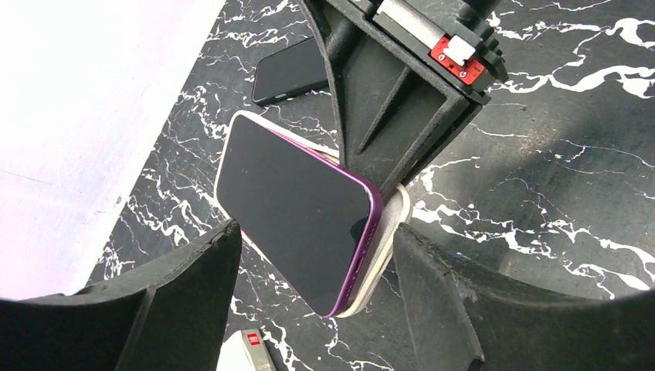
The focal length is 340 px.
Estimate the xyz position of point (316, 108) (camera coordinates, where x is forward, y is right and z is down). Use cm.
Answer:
(41.1, -0.6, -9.8)

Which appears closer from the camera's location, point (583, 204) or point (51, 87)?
point (583, 204)

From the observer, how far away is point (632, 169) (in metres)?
0.227

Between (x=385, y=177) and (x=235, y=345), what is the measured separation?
0.889 ft

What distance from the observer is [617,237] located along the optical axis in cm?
22.1

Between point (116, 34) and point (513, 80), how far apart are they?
23.14 inches

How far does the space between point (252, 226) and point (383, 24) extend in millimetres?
136

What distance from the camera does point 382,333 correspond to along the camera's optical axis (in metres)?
0.290

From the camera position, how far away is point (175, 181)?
0.543 meters

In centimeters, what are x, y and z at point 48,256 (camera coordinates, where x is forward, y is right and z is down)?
(58.4, -48.4, 12.1)

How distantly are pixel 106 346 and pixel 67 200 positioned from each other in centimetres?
65.8

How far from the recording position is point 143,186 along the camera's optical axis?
597 millimetres

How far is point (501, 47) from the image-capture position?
0.989 ft

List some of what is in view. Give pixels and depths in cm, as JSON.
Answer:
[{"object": "cream phone case", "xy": [373, 270], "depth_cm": 15.7}]

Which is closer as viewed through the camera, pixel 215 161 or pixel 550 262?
pixel 550 262

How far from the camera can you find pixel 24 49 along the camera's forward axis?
18.64 inches

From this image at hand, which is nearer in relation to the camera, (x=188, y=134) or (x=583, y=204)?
(x=583, y=204)

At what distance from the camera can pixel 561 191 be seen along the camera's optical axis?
24.6cm
